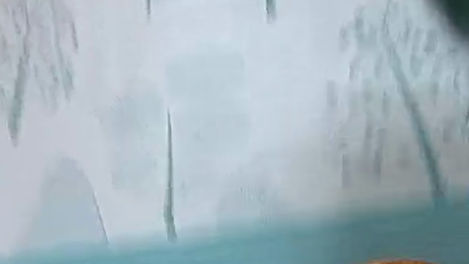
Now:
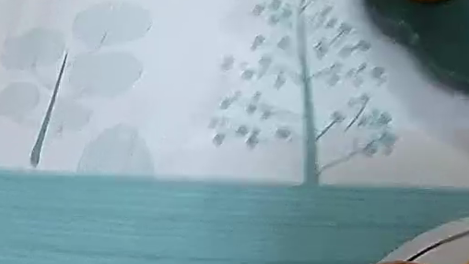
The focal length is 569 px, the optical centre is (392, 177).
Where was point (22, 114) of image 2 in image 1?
[142, 182]
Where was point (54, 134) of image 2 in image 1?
[182, 194]
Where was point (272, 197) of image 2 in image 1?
[407, 222]
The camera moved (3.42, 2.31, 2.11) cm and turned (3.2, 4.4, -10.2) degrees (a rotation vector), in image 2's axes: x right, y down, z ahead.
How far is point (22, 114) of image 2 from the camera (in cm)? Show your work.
Match in image 1: (142, 182)
Lens distortion: too large to triangulate
Estimated depth ~ 22.7 cm
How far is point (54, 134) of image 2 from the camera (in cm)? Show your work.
Match in image 1: (182, 194)
Lens distortion: too large to triangulate
Estimated depth ~ 22.7 cm
